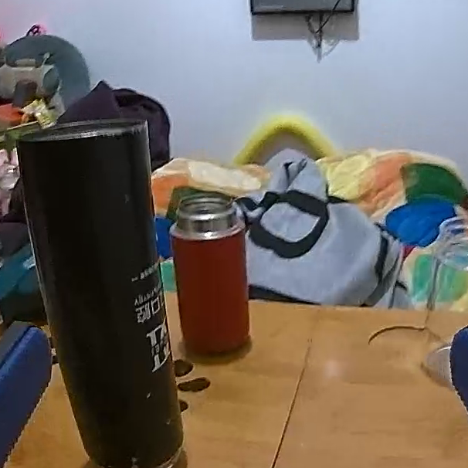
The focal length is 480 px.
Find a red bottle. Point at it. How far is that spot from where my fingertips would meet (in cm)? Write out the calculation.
Where the fingertips would meet: at (249, 327), depth ~ 12.9 cm
Red bottle: at (208, 235), depth ~ 35.7 cm
Forward = object depth - fingertip depth = 35.7 - 12.9 = 22.8 cm
Right of the fingertips ~ -2.9 cm
Down from the fingertips ~ -0.7 cm
Total distance = sqrt(forward**2 + right**2 + down**2) = sqrt(22.8**2 + (-2.9)**2 + (-0.7)**2) = 23.0 cm
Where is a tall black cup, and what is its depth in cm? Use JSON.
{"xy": [83, 172], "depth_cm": 18.9}
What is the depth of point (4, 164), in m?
1.24
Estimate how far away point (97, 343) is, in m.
0.21
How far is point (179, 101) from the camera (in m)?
1.96
